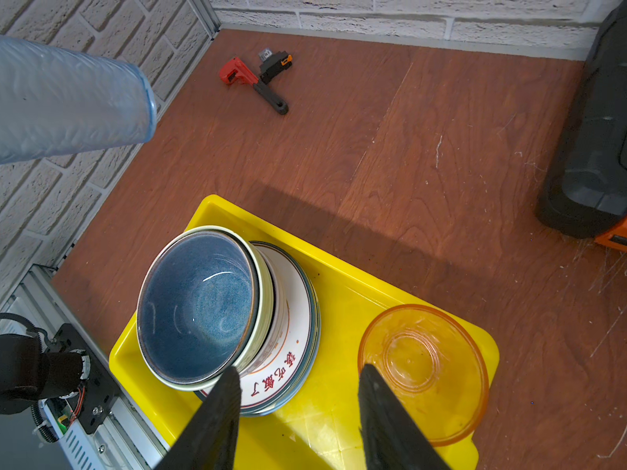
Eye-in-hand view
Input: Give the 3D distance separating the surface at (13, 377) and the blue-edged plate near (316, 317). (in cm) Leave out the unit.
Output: 39.4
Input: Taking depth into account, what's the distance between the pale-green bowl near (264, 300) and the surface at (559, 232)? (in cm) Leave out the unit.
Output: 34.7
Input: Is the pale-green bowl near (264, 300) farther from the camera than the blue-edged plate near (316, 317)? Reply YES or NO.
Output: NO
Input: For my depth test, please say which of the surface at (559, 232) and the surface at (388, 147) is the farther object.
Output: surface at (388, 147)
